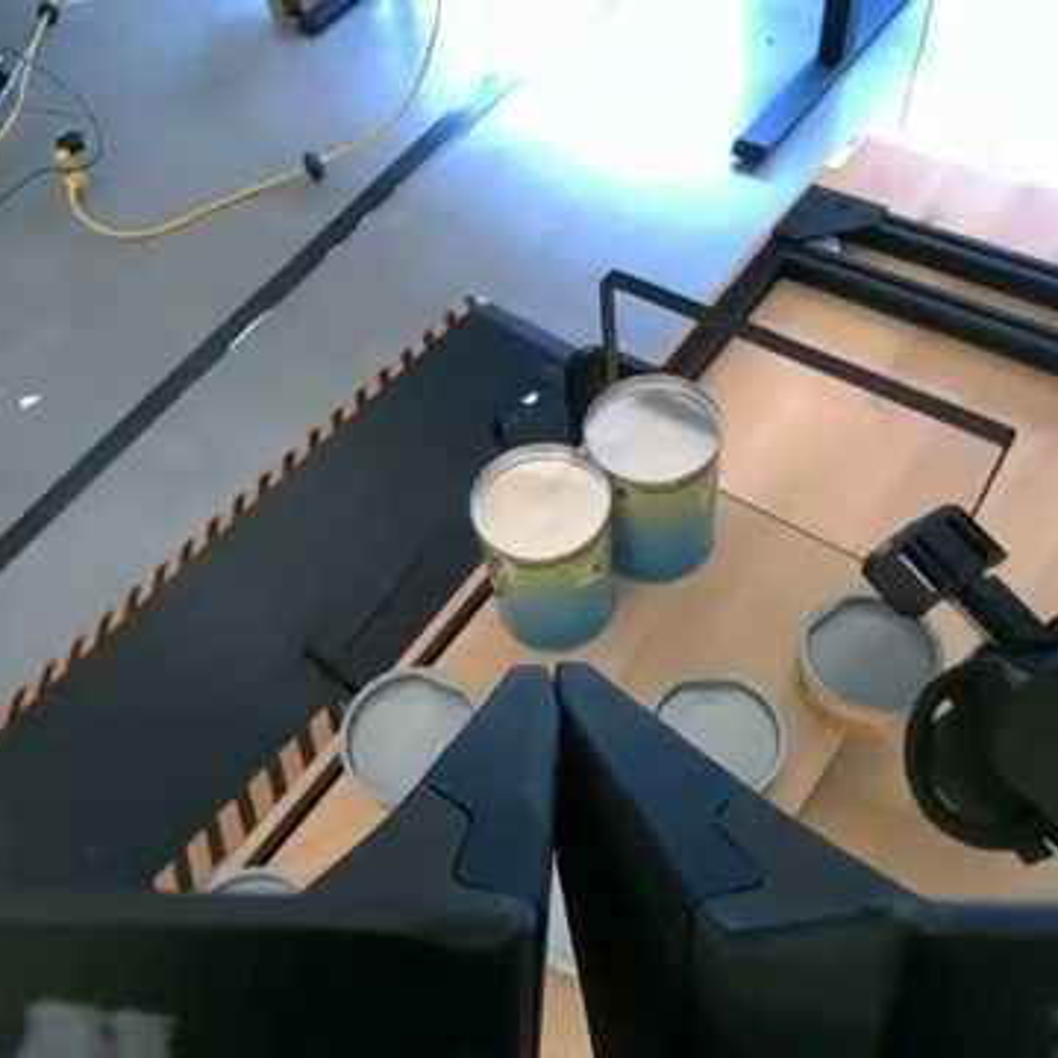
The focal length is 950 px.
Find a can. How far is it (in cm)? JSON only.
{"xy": [542, 489], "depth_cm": 46.7}
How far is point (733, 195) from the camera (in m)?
2.070
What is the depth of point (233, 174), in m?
2.424
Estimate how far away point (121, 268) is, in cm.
229.6
